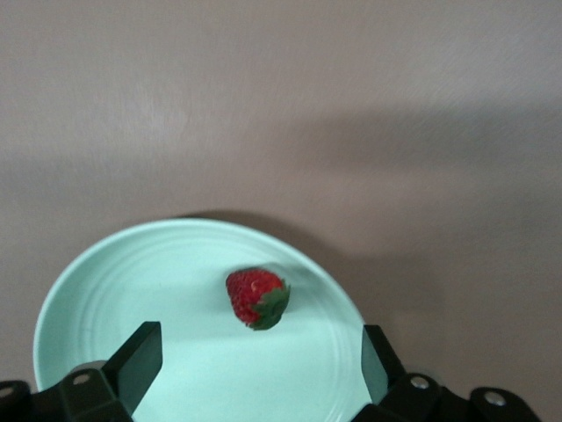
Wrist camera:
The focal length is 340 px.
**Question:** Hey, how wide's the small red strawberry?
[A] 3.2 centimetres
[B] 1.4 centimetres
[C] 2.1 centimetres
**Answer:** [A] 3.2 centimetres

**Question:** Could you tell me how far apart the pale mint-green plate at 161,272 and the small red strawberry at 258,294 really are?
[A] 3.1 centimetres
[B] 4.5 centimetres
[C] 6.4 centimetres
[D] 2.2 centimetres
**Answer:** [C] 6.4 centimetres

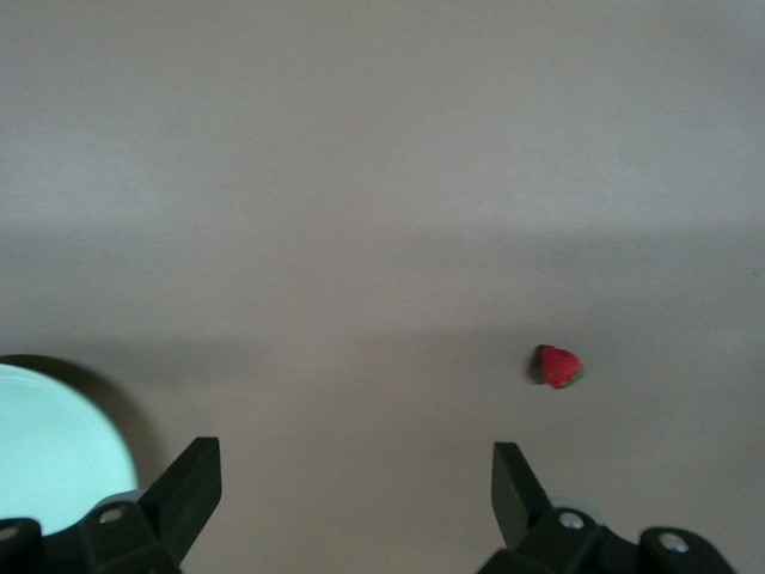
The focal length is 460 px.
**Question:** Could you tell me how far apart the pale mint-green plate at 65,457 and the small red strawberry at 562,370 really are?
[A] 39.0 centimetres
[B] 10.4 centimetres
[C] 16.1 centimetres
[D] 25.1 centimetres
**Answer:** [A] 39.0 centimetres

